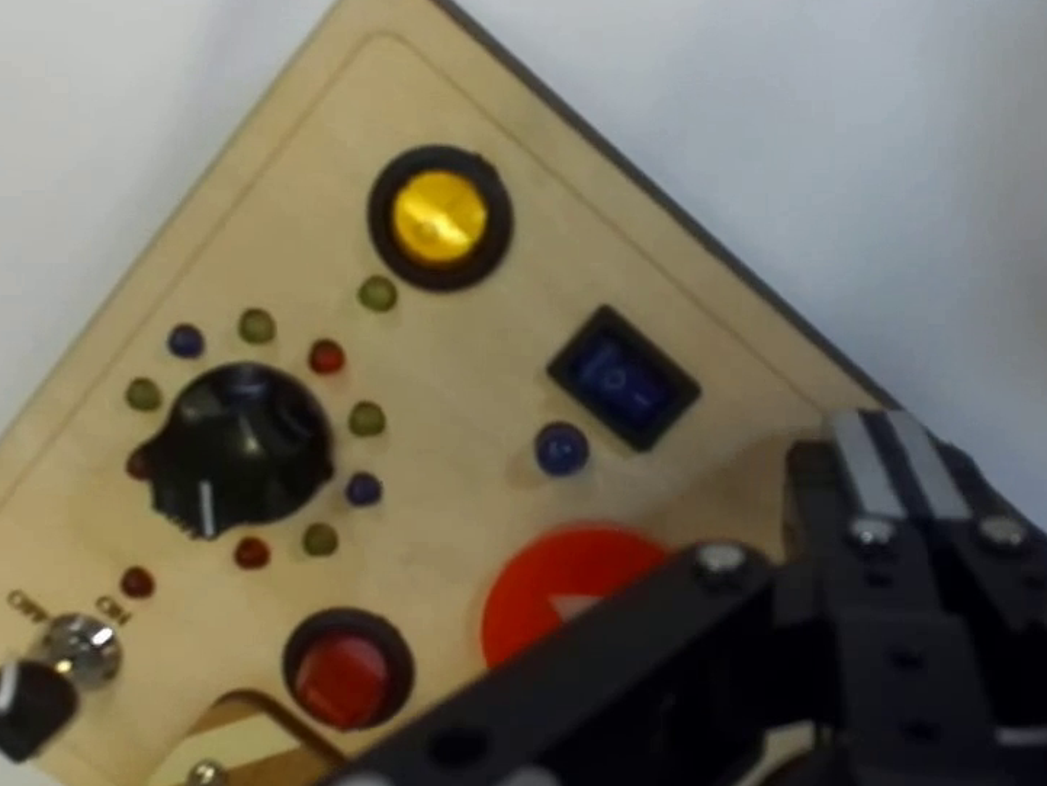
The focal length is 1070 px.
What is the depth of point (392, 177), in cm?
16.3
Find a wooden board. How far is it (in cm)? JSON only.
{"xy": [455, 462], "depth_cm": 17.3}
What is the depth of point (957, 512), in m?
0.137
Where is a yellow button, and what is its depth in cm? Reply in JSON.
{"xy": [440, 217], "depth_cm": 16.3}
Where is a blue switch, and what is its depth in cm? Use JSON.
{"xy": [625, 378], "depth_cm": 16.8}
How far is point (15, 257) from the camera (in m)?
0.199
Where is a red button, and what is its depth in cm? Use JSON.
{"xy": [341, 677], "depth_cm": 17.6}
